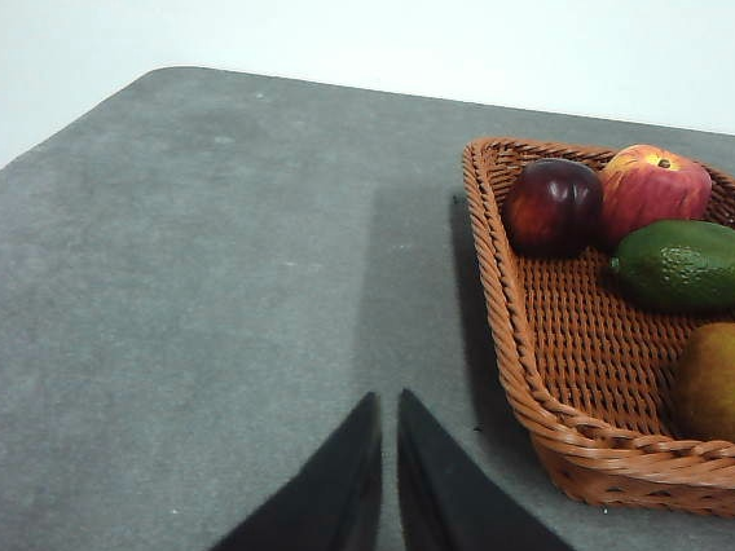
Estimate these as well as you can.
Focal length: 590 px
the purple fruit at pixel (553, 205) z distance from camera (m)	0.361
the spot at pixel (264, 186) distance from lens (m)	0.462
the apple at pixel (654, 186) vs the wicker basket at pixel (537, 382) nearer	wicker basket
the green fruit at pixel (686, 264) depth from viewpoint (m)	0.320
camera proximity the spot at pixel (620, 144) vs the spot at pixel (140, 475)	spot at pixel (140, 475)
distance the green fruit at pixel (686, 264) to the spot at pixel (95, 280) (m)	0.332
